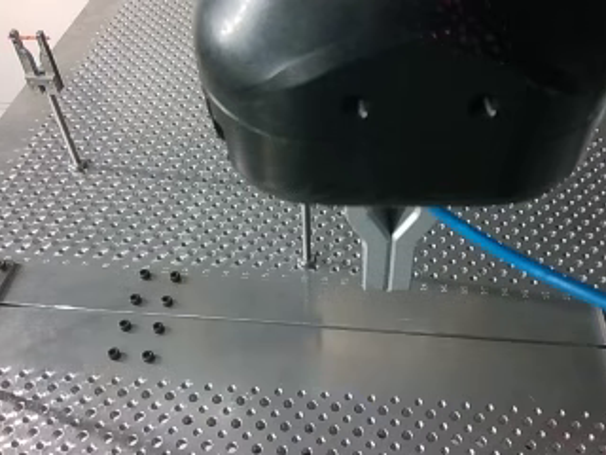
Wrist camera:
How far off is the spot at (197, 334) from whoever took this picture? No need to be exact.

Estimated at 54 cm.

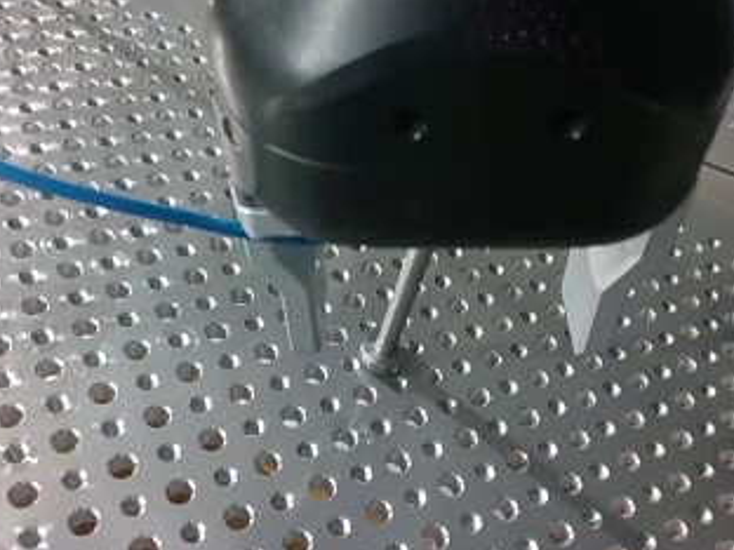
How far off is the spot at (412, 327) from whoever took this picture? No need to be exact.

Estimated at 29 cm.

